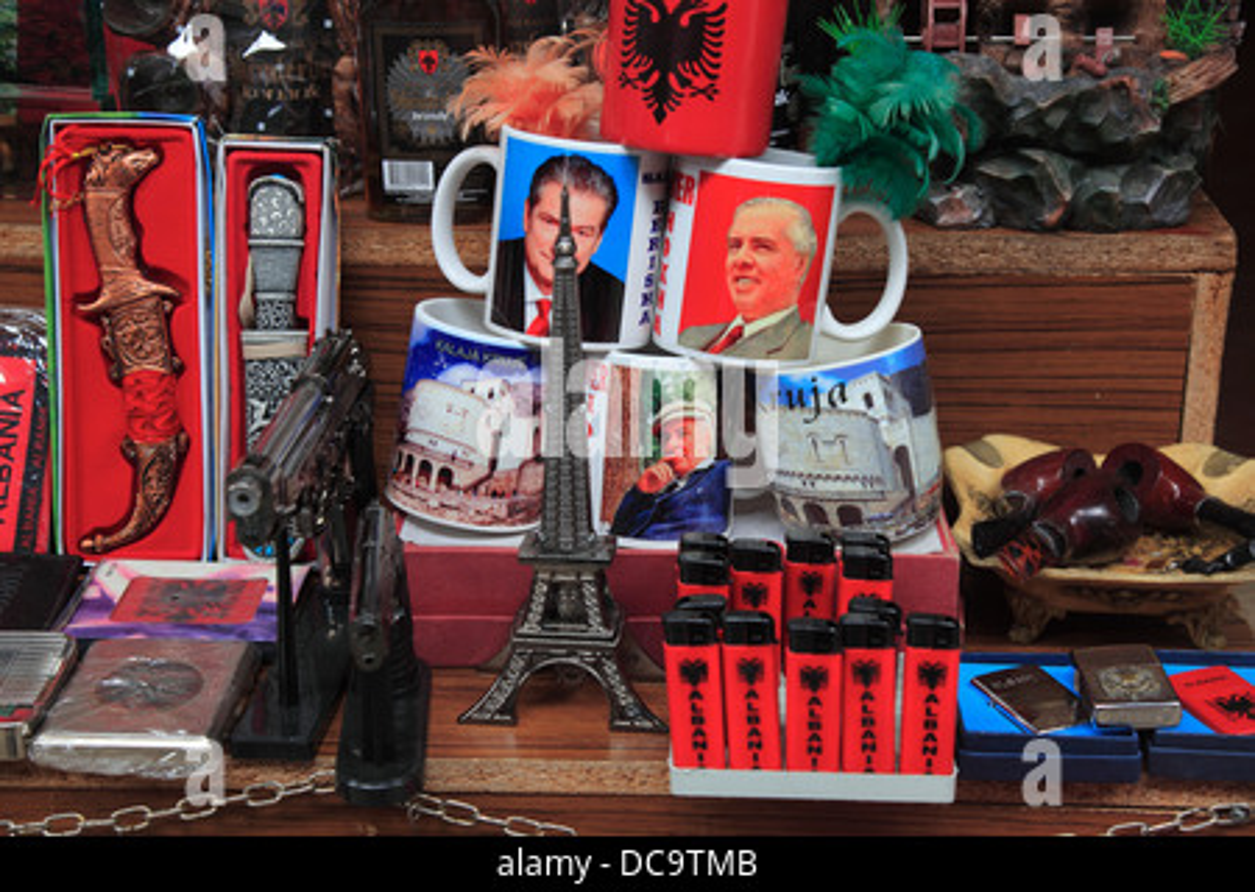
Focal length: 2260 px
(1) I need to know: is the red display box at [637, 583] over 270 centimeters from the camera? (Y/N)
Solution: N
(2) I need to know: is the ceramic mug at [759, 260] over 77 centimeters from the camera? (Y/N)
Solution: Y
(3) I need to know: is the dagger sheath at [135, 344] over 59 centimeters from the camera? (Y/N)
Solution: Y
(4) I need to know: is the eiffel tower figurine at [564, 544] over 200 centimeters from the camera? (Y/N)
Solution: N
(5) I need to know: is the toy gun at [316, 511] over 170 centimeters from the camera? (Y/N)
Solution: N
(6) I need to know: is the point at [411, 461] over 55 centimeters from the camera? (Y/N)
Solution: Y
